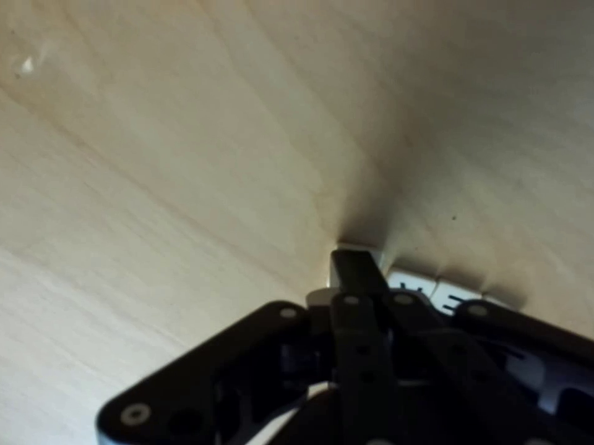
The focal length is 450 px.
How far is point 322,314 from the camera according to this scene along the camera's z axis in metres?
0.13

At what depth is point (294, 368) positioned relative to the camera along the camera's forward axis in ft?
0.40

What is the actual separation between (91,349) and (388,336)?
13.2 cm

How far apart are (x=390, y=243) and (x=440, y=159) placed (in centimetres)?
3.5

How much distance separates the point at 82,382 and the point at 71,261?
0.202ft

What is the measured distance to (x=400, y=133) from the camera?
155 mm

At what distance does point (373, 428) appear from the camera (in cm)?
7.4

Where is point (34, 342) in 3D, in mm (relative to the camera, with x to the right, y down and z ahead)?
(-111, 51, 185)

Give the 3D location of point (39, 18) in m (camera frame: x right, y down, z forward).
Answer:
(-0.079, -0.063, 0.135)

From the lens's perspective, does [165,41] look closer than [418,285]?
Yes

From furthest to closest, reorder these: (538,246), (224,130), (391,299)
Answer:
(538,246), (224,130), (391,299)

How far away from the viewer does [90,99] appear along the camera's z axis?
0.14 meters

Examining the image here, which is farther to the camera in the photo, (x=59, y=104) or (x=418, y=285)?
(x=418, y=285)

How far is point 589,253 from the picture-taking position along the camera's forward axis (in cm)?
17.9

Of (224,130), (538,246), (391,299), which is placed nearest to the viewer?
(391,299)

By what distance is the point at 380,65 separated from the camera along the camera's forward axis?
14.6cm

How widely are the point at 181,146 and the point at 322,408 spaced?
100mm

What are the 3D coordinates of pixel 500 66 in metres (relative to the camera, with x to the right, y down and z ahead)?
(0.064, -0.050, 0.148)

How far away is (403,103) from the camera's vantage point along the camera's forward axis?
0.497 ft

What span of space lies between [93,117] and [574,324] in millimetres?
202

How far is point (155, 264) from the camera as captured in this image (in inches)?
6.77

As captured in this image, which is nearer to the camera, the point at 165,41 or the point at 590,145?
the point at 165,41

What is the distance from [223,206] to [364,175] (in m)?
0.05
